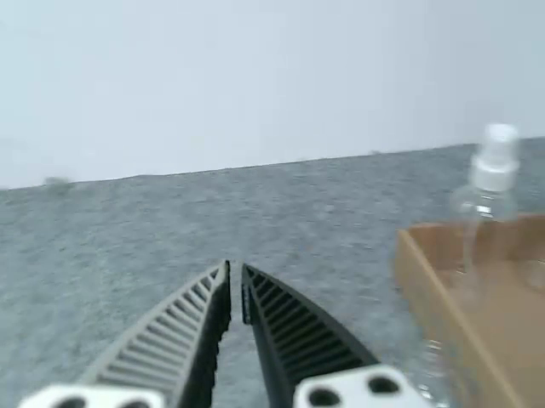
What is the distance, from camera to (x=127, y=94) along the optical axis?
48.6cm

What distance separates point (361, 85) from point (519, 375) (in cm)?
37.1

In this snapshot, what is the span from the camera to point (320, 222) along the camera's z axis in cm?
43.6

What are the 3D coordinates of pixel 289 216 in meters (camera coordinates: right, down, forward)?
(0.020, 0.010, 0.447)

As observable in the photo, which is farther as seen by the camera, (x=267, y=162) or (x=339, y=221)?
(x=267, y=162)

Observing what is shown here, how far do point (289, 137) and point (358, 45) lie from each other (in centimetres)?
14.8

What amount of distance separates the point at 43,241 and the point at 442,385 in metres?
0.42

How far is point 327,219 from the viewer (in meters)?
0.44

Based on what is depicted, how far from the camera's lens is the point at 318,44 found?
18.63 inches

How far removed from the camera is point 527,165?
0.49m

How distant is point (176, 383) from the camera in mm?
78

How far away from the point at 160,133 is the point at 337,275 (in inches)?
12.29

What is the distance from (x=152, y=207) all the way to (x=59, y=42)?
0.706 ft

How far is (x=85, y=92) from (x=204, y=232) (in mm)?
236

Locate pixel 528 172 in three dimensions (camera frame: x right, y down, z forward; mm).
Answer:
(321, -45, 482)

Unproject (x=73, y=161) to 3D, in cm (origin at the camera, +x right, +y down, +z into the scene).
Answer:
(-27.5, -6.4, 53.6)

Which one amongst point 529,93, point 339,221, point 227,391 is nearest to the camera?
point 227,391

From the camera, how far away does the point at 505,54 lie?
1.635ft

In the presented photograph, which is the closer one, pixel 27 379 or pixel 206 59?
pixel 27 379

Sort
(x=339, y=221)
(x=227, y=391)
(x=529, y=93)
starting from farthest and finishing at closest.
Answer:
1. (x=529, y=93)
2. (x=339, y=221)
3. (x=227, y=391)

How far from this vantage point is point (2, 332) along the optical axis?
0.35 metres

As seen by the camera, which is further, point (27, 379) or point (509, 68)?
point (509, 68)

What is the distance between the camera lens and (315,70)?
0.49m
